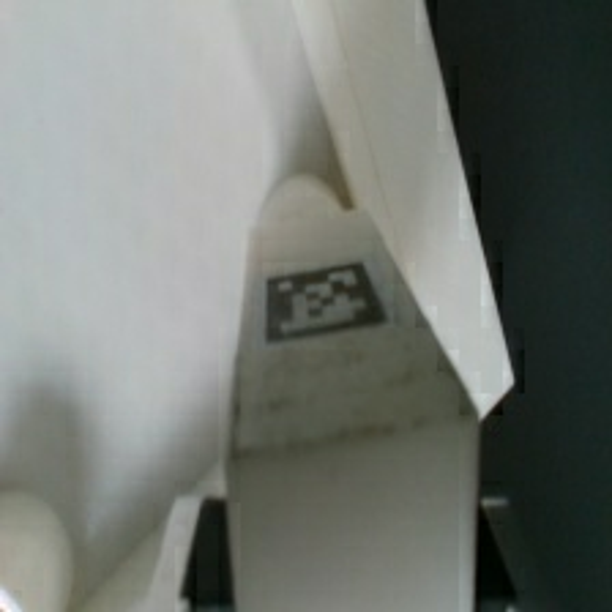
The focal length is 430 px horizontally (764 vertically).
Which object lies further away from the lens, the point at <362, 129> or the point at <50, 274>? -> The point at <50, 274> is deeper.
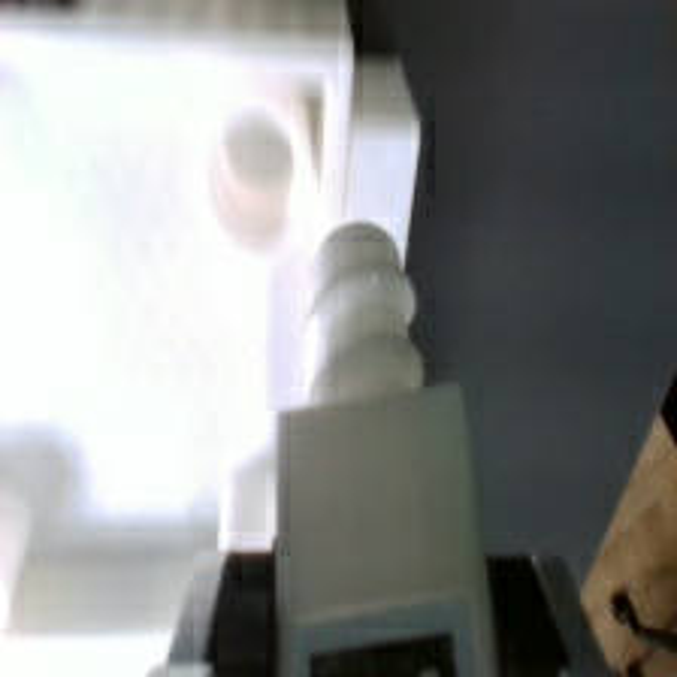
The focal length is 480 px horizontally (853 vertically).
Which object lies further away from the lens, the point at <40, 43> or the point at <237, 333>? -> The point at <237, 333> is deeper.
